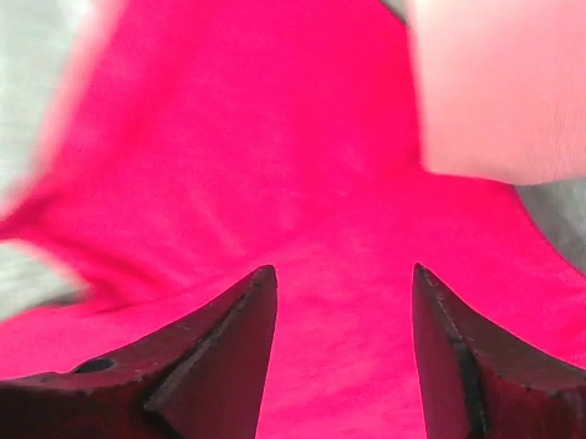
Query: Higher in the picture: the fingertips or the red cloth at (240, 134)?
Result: the red cloth at (240, 134)
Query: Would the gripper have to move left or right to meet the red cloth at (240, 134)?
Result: left
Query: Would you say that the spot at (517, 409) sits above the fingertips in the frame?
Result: no
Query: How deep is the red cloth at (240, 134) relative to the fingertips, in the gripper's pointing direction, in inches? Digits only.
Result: 2.9
